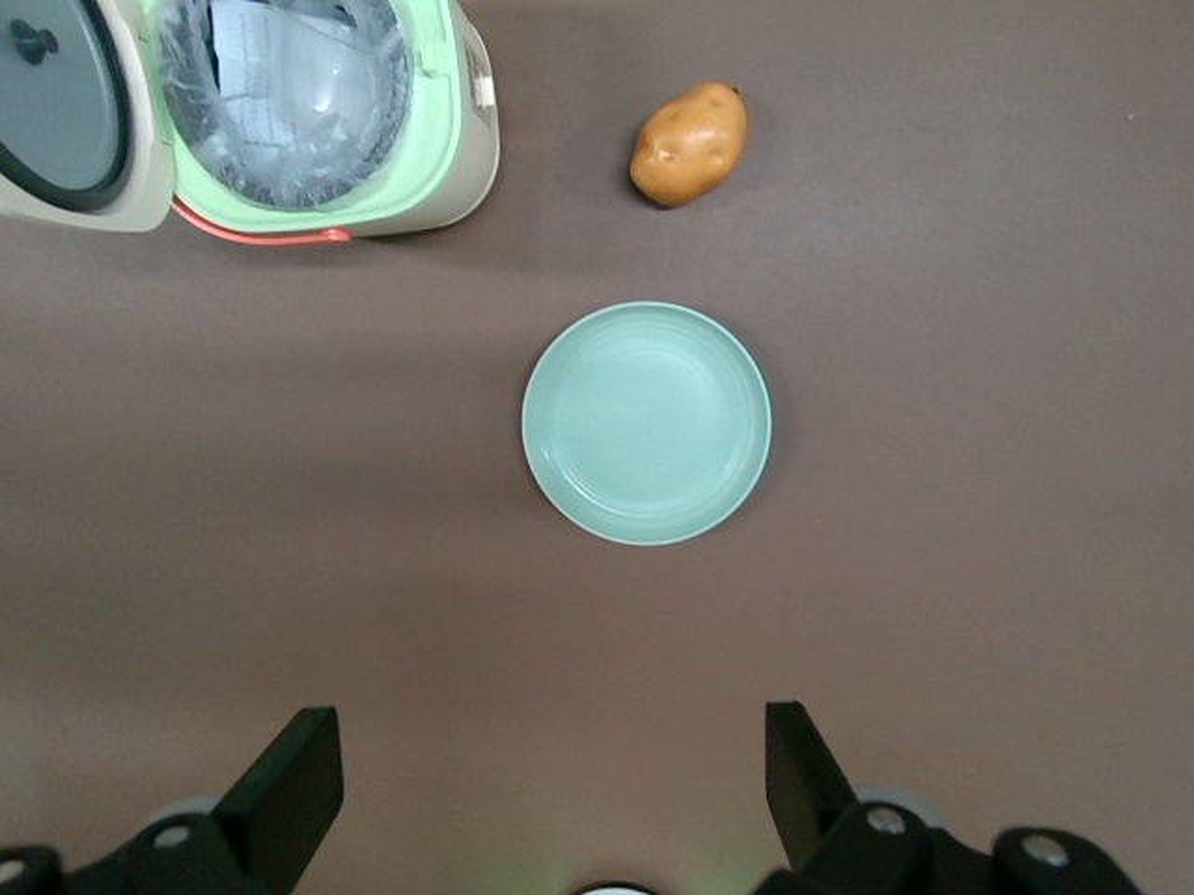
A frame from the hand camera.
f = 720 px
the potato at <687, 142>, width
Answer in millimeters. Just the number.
91
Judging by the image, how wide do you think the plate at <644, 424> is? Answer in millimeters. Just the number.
203
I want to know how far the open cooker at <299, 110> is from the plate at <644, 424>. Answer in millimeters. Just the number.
328
